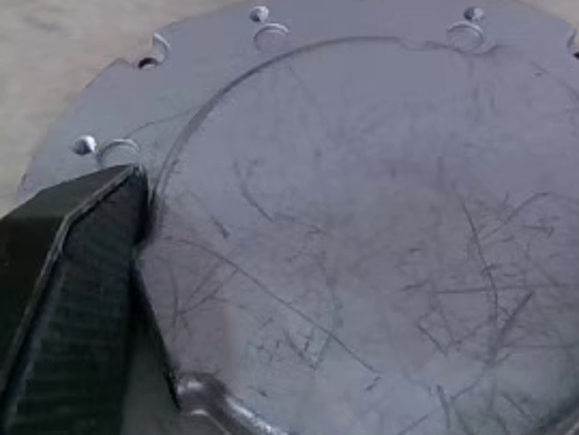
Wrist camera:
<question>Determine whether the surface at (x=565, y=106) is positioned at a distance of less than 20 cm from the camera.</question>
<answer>yes</answer>
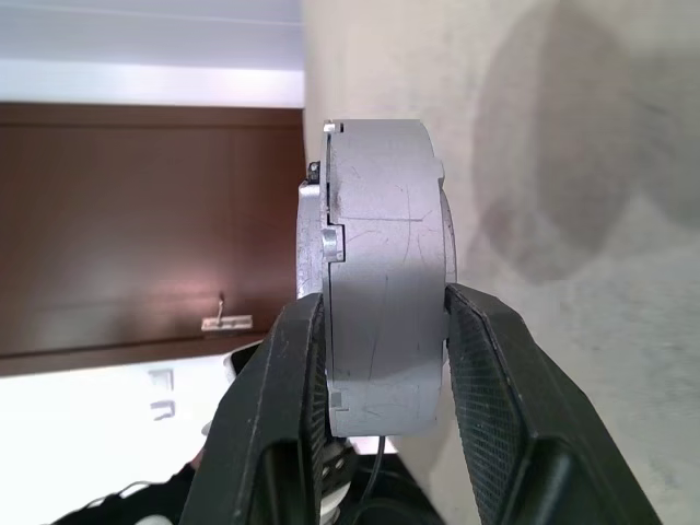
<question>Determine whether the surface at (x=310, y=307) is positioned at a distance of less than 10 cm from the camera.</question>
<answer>yes</answer>
